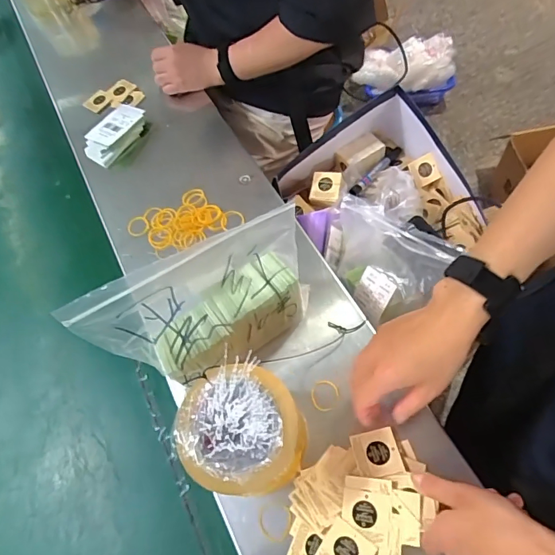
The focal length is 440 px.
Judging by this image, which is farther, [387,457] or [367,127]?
[367,127]

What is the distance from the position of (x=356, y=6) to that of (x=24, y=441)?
29.14 inches

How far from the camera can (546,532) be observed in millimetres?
303

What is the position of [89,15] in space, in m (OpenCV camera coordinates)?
(-0.448, -0.626, 1.050)

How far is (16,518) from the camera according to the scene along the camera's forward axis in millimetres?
518

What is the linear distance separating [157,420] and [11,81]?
0.80m

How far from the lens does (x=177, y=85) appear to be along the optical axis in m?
0.75

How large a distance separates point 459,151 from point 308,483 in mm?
1377

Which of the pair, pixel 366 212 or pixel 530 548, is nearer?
pixel 530 548

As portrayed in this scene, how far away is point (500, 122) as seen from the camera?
1539 millimetres

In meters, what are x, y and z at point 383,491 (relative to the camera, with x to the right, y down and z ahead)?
(0.101, 0.203, 0.417)

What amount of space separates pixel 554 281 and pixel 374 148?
387 millimetres

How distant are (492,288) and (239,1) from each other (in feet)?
2.15

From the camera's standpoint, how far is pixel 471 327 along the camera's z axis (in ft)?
1.17

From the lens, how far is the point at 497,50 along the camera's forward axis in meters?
1.71

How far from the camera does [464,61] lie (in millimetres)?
1686

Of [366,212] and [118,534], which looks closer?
[118,534]

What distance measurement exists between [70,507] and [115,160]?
49.9 centimetres

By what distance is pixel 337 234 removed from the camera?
26.27 inches

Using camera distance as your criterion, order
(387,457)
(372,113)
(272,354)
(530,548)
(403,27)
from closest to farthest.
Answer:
(530,548) < (387,457) < (272,354) < (372,113) < (403,27)

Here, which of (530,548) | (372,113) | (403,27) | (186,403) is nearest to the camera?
(530,548)

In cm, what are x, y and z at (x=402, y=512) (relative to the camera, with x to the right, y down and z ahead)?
(11.6, 21.8, 40.8)

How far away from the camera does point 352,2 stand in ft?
2.08
